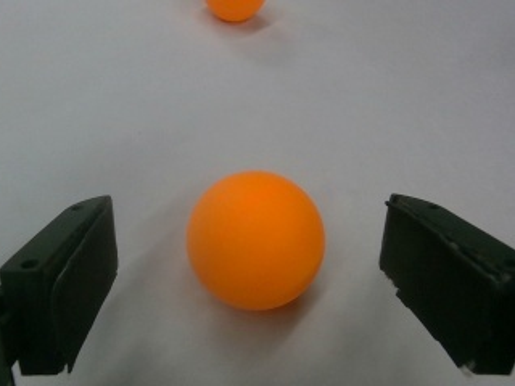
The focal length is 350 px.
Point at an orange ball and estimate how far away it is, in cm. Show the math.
Pixel: (255, 225)
Edge pixels: (187, 241), (324, 241)
Span in pixels = 324 − 187 = 137 px
Actual span ≈ 3.7 cm
Distance = focal length × actual span / span in pixels = 350 × 3.7 / 137 = 9.5 cm
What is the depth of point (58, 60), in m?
0.179
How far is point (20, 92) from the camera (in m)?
0.162
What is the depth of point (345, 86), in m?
0.187
